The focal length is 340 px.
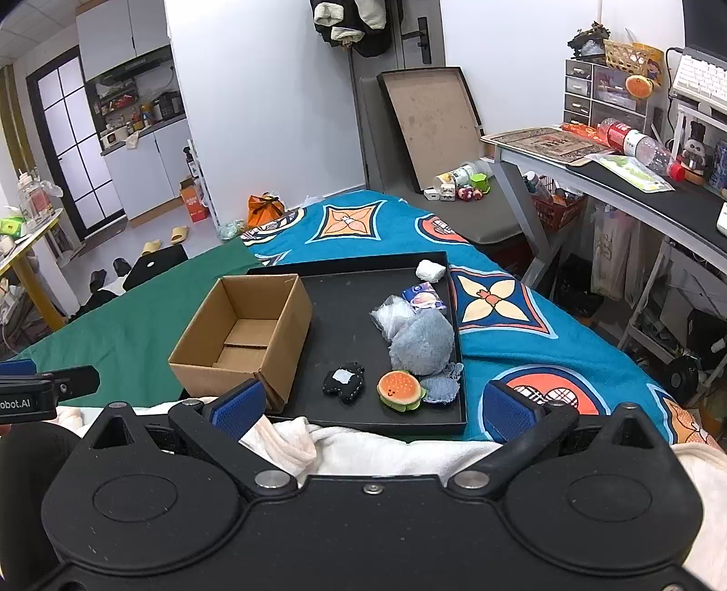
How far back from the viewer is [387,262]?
2.112 ft

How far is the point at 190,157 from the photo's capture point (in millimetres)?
1640

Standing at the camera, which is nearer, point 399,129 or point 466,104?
point 399,129

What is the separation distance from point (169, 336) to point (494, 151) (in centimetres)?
73.0

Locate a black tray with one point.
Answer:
(350, 313)

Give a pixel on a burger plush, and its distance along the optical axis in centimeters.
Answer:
(400, 389), 41.9 centimeters

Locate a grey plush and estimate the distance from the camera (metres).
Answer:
(423, 339), 0.422 metres

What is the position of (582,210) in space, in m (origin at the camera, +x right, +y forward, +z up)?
(0.572, 0.779, 0.241)

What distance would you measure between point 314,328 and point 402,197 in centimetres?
59.2

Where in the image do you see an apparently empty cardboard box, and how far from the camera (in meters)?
[247, 339], 0.542 meters

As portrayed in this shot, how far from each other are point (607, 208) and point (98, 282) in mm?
2556

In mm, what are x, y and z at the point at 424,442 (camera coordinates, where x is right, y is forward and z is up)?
(56, 355, -161)

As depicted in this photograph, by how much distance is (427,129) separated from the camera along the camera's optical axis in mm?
993

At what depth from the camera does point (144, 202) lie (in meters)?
2.323

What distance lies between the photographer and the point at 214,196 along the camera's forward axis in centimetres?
171.4

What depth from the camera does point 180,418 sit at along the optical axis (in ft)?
0.242

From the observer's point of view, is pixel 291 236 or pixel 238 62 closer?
pixel 291 236

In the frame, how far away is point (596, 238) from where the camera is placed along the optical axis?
2.288 ft

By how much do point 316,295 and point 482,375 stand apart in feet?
1.100

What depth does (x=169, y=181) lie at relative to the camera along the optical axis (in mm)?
2341

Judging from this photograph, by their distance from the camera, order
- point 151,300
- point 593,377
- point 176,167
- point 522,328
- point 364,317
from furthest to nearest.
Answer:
point 176,167 > point 151,300 > point 364,317 > point 522,328 > point 593,377
